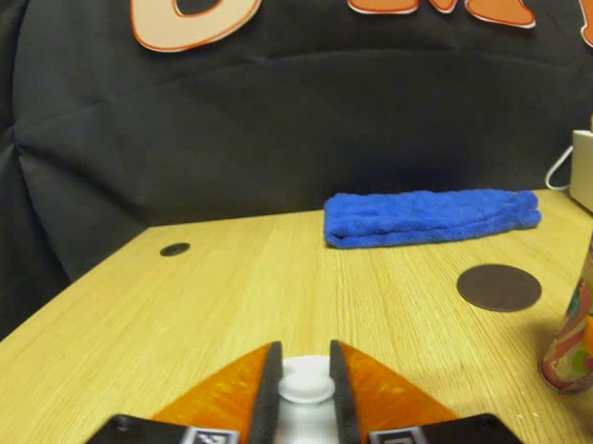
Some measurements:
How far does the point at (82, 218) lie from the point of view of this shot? 59.6cm
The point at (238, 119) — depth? 52.8cm
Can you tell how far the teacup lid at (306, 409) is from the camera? 9.6cm
